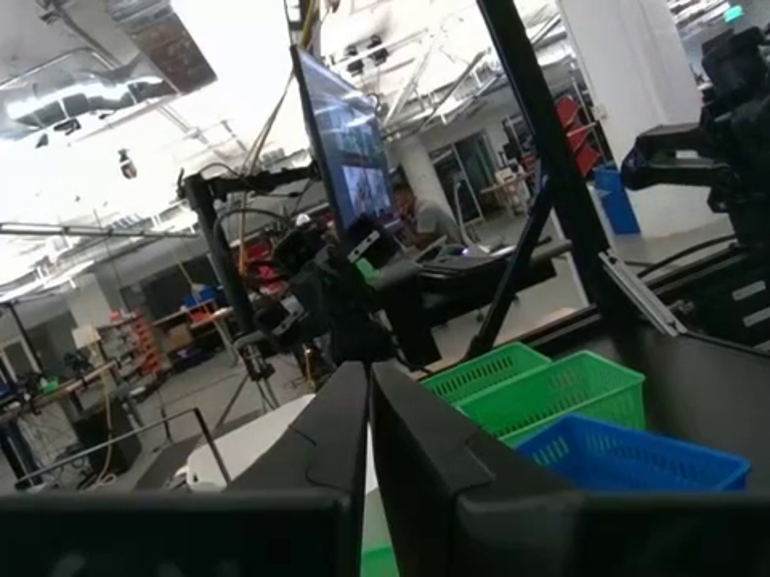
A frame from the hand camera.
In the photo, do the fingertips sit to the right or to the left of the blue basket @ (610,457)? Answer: left
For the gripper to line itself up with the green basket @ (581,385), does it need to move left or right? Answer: right
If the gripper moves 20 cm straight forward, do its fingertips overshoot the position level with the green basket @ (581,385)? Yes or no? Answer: no
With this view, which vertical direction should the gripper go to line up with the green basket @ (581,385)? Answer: down
